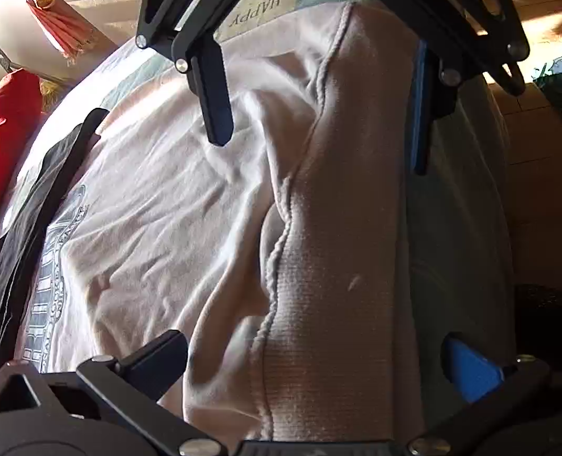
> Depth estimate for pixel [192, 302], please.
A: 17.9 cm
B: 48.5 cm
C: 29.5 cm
A
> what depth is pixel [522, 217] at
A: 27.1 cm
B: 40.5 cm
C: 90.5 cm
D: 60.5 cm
D
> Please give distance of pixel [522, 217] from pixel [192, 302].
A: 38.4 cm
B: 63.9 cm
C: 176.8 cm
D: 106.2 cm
B
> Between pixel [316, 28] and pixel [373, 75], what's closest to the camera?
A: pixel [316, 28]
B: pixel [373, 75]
B
